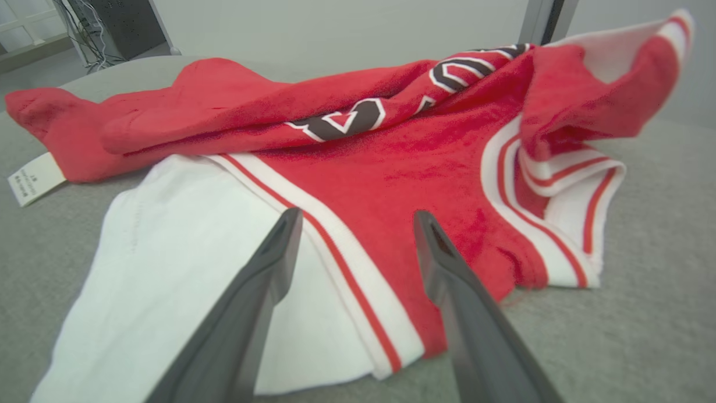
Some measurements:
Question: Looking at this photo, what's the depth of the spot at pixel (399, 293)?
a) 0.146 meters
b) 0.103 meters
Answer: b

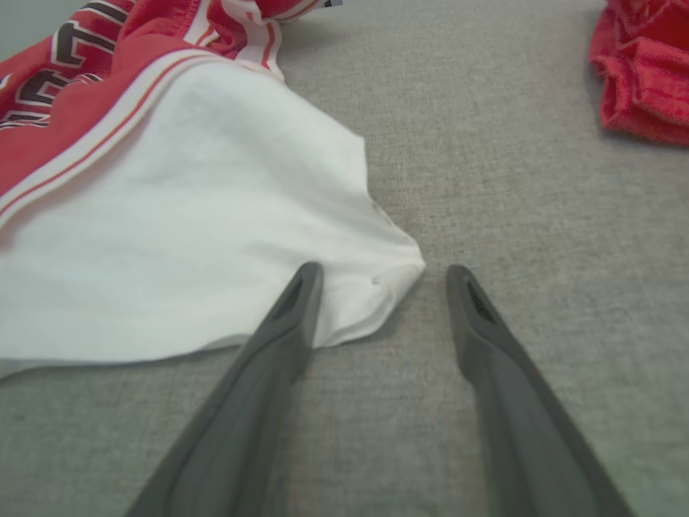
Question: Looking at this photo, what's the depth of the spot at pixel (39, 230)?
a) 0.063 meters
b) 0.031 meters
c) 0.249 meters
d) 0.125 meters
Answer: d

